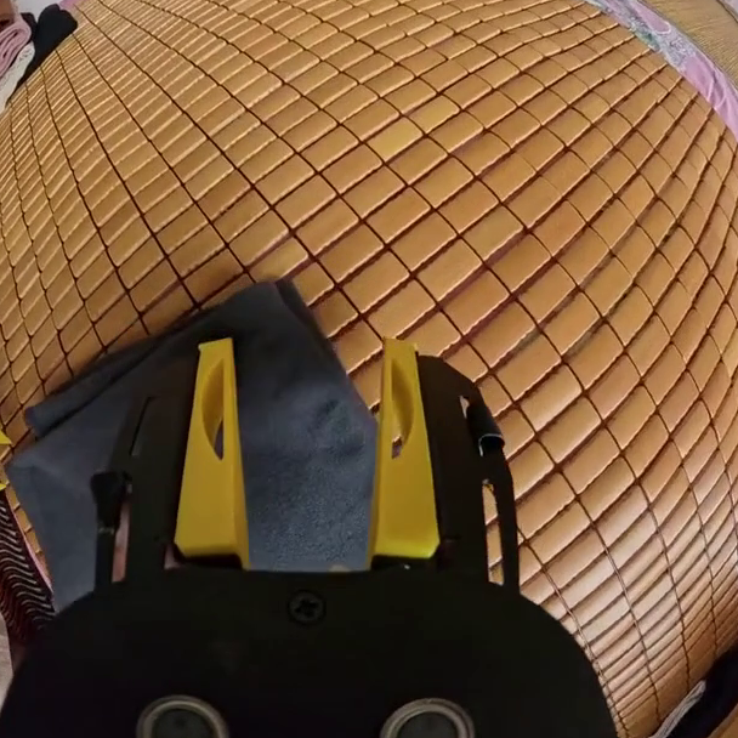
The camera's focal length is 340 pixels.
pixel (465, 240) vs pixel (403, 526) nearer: pixel (403, 526)
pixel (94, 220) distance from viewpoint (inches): 7.2
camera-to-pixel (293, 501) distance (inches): 6.5
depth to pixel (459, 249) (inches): 7.0
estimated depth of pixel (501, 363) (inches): 6.8
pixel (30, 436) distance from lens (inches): 6.8
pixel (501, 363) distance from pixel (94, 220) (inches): 11.5
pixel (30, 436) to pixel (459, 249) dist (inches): 12.9
